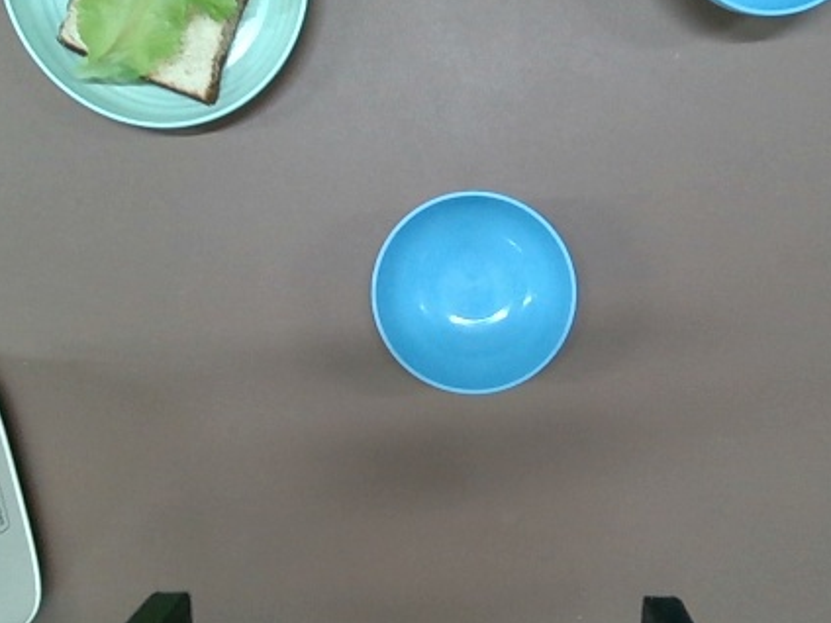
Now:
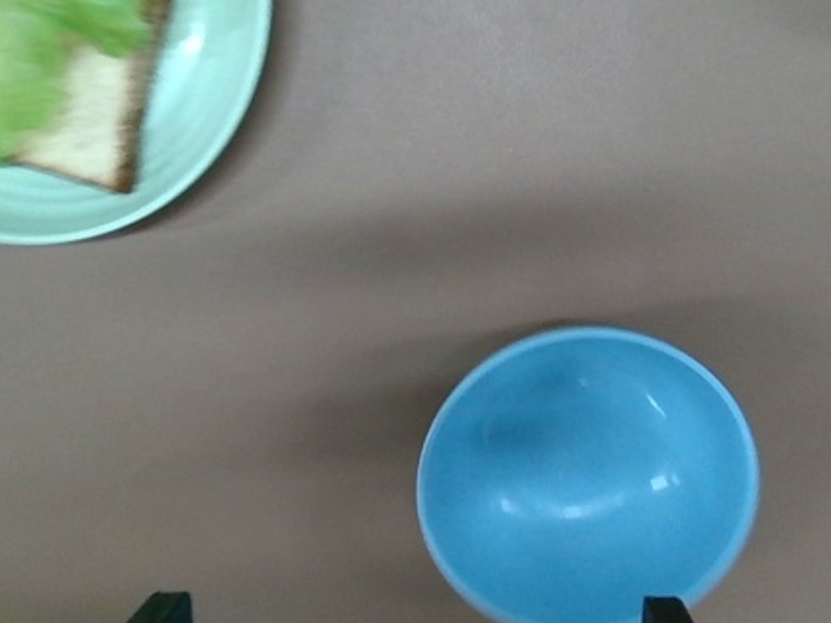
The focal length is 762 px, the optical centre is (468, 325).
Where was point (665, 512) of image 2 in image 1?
[522, 323]
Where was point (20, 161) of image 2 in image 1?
[151, 79]
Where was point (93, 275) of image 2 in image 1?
[182, 156]
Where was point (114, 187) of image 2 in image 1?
[204, 99]
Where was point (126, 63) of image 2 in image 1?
[220, 26]
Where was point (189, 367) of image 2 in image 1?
[235, 220]
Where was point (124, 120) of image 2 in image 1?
[215, 59]
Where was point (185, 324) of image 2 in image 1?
[236, 192]
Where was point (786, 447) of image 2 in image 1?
[611, 299]
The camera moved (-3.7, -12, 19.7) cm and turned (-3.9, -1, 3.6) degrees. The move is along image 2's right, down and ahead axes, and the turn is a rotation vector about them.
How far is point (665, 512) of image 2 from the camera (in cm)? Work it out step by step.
In image 1: (522, 323)
Lens distortion: small
With the camera's turn undone = (522, 323) rotated by (3.9, 1, -3.6) degrees = (534, 267)
Parallax in y = 267 - 512 = -245 px
Pixels from centre = 267 - 325 = -58 px
Depth = (focal length * move down - pixels from centre * move ahead) / parallax = (762 * (-12) - (-58) * 19.7) / (-245) = (-9144 - (-1142.6)) / (-245) = -8001.4 / (-245) = 32.7 cm
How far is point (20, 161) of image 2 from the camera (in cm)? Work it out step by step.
In image 1: (151, 79)
Lens distortion: small
With the camera's turn undone = (151, 79) rotated by (3.9, 1, -3.6) degrees = (143, 43)
Parallax in x = 143 - 20 = 123 px
Pixels from centre = 143 - 468 = -325 px
Depth = (focal length * move right - pixels from centre * move ahead) / parallax = (762 * (-3.7) - (-325) * 19.7) / 123 = (-2819.4 - (-6402.5)) / 123 = 3583.1 / 123 = 29.1 cm
